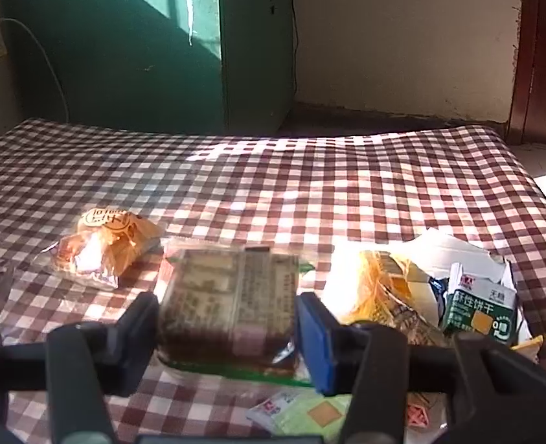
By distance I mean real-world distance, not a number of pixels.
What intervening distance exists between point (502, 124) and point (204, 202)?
1538 mm

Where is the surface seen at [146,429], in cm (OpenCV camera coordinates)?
(-8.3, 14.2, 29.9)

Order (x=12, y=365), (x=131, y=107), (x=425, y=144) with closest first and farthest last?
1. (x=12, y=365)
2. (x=425, y=144)
3. (x=131, y=107)

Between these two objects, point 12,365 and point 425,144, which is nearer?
point 12,365

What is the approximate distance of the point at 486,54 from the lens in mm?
1578

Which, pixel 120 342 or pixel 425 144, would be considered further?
pixel 425 144

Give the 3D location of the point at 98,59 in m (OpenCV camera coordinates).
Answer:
(-0.405, -0.379, 1.033)

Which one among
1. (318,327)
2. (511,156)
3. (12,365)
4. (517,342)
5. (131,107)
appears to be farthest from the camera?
(131,107)

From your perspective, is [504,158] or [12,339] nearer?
[12,339]

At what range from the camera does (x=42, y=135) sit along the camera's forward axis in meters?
0.784

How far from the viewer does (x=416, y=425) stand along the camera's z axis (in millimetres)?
276

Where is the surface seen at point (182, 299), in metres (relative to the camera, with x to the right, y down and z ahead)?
(-0.025, 0.022, 0.134)

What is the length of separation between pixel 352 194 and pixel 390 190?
50 millimetres

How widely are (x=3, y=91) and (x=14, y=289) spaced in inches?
34.35

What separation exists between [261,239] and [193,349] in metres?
0.381

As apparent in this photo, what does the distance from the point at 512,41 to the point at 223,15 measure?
117.3cm

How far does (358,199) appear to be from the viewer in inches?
22.23

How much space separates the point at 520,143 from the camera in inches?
67.75

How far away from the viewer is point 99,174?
63.0cm

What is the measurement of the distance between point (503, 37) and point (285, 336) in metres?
1.778

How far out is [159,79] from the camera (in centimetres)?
102.9

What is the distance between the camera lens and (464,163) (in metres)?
0.650

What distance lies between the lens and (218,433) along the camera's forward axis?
29.8cm
